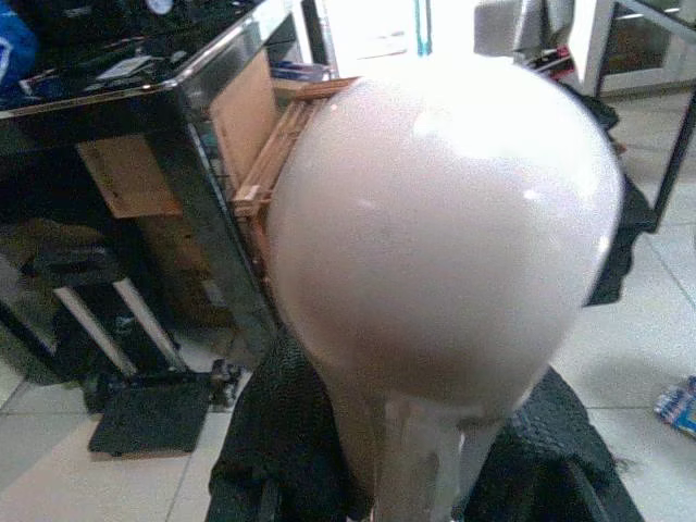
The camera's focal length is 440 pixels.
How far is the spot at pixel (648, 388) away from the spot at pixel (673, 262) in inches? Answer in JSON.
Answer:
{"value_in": 14.6}
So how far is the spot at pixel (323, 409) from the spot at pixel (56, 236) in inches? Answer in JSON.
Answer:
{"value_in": 41.5}
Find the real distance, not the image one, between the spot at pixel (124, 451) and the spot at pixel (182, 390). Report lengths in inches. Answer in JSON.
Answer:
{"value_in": 6.0}
